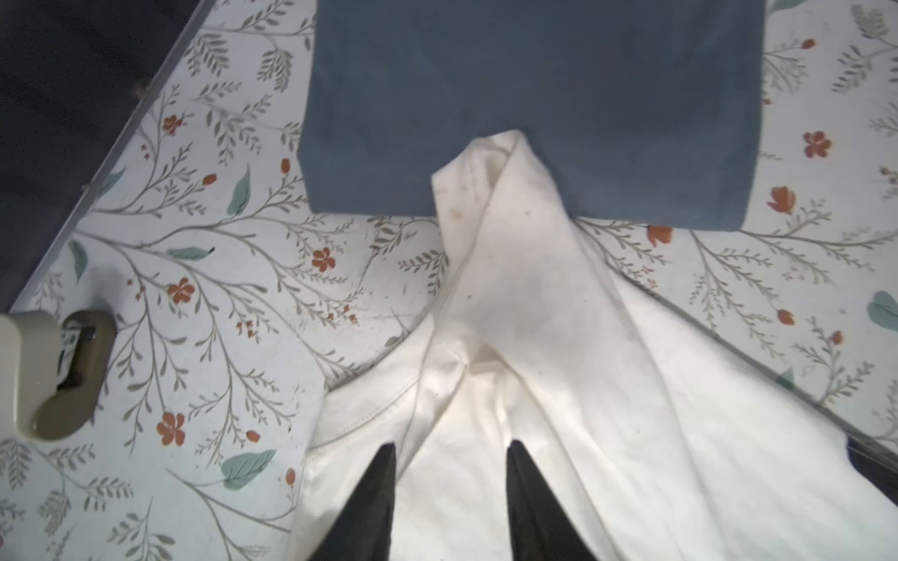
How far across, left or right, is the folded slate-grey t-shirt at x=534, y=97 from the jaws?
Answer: 4.8 centimetres right.
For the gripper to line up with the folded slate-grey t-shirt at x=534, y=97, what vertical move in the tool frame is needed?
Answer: 9.4 centimetres up.
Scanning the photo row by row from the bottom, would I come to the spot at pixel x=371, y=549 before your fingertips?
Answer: Yes.
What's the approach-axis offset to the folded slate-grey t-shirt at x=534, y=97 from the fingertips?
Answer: 12.9 centimetres.
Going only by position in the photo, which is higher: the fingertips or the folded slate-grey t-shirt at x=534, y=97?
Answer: The folded slate-grey t-shirt at x=534, y=97.
